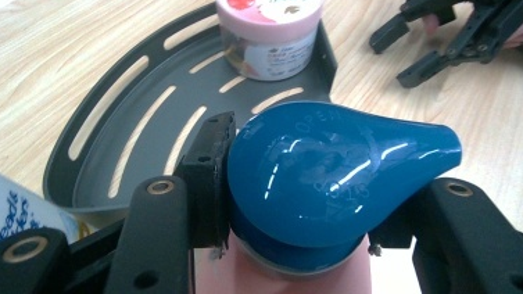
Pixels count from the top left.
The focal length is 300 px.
Q1. Jaw opening for the glossy blue flip cap (metres)? A rough figure will do.
A1. 0.05

